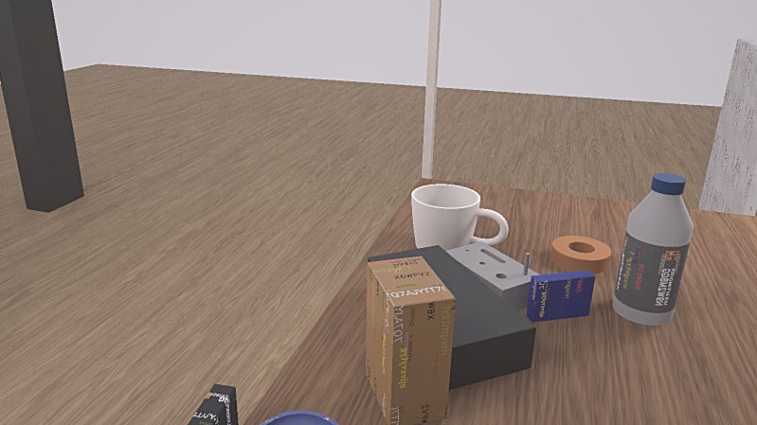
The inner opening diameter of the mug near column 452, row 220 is 8.3 cm.
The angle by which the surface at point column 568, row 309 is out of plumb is 0°.
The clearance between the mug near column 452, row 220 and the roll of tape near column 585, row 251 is 6.2 cm.
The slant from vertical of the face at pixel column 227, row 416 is 0°.
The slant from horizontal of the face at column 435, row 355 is 90°.
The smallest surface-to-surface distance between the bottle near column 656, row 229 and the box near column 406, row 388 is 24.5 cm.
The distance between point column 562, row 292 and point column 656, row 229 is 11.1 cm.
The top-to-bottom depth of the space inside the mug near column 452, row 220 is 6.7 cm.
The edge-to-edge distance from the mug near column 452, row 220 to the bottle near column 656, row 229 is 13.9 cm.
